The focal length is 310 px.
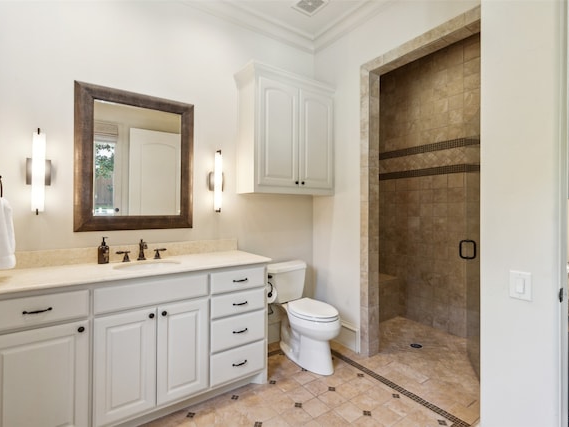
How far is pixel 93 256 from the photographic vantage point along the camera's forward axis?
2.07m

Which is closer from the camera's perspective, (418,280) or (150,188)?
(150,188)

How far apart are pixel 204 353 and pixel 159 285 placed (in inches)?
22.0

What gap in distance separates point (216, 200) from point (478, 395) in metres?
2.41

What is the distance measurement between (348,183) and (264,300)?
1.34 metres

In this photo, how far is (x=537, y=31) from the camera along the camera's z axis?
1.30 meters

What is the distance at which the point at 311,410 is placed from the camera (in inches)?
78.0

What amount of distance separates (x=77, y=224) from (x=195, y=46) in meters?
1.68

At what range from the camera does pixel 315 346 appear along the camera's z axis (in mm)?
2454

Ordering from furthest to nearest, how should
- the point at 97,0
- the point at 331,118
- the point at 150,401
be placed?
1. the point at 331,118
2. the point at 97,0
3. the point at 150,401

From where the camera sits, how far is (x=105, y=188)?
2.14 m

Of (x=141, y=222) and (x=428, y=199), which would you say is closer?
(x=141, y=222)

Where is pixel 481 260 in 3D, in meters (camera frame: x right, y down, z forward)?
(0.95, 0.23, 1.48)

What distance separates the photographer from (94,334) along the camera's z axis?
162cm

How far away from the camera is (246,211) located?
2.81 metres

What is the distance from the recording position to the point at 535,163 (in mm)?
1307

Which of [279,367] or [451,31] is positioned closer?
[451,31]

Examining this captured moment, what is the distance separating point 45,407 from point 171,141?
1.81 metres

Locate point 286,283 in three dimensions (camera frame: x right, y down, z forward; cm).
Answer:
(2, 63, 277)

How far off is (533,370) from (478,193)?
144cm

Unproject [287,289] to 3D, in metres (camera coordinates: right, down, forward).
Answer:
(0.03, 0.69, 2.78)

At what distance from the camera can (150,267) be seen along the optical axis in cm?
214

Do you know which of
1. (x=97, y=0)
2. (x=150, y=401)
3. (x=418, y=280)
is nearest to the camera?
(x=150, y=401)
